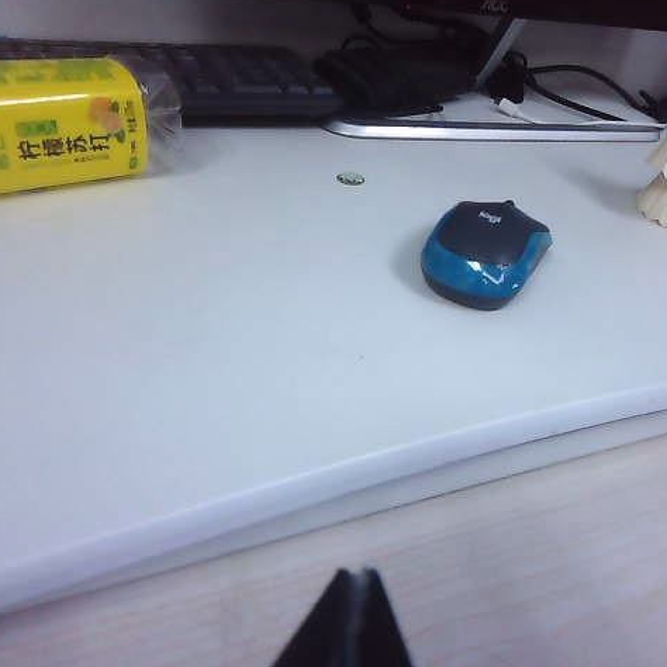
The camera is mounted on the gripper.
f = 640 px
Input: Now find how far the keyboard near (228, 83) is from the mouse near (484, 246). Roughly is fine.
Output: Roughly 252 millimetres.
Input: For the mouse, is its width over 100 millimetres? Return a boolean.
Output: false
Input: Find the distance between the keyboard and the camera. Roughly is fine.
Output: 446 millimetres.
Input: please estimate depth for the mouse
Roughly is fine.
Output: About 308 millimetres.
